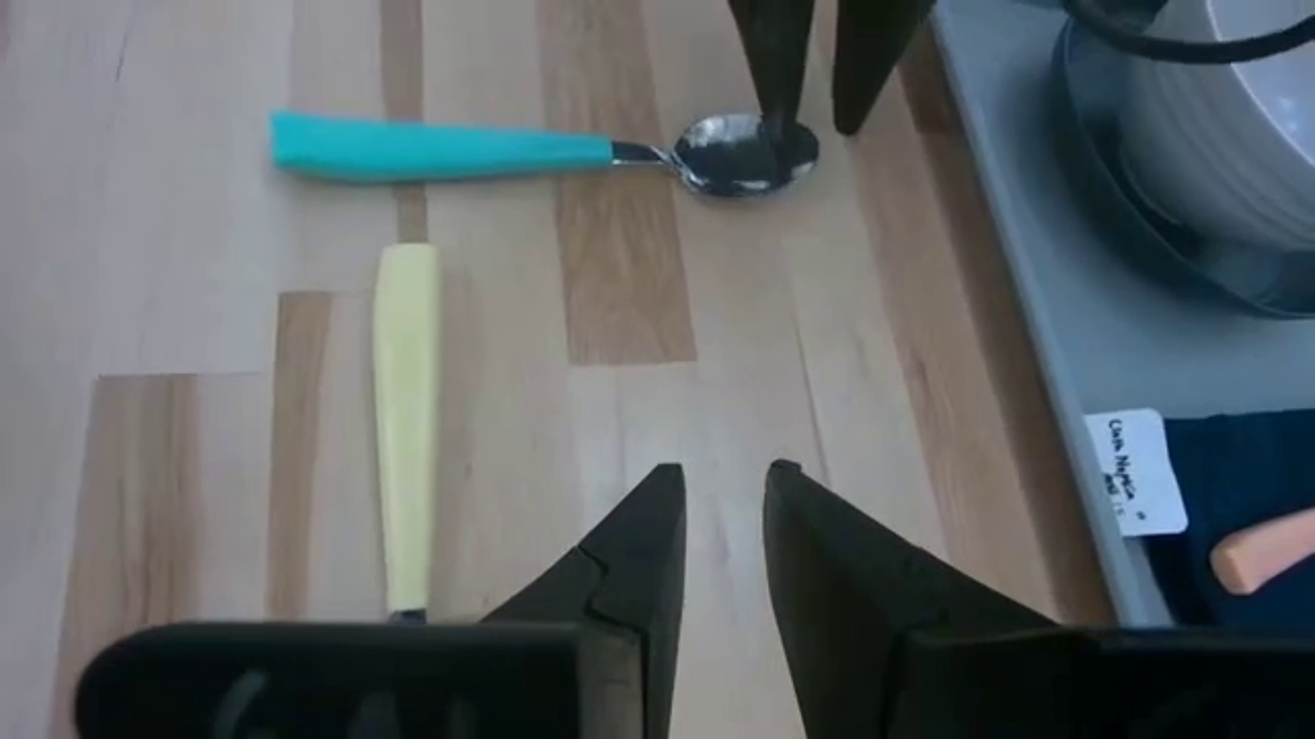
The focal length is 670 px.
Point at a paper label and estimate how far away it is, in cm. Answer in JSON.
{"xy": [1124, 432], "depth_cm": 27.0}
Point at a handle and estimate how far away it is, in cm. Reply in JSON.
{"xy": [350, 150], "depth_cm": 21.3}
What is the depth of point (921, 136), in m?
0.32
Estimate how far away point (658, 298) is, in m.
0.24
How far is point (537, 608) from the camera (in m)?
0.06
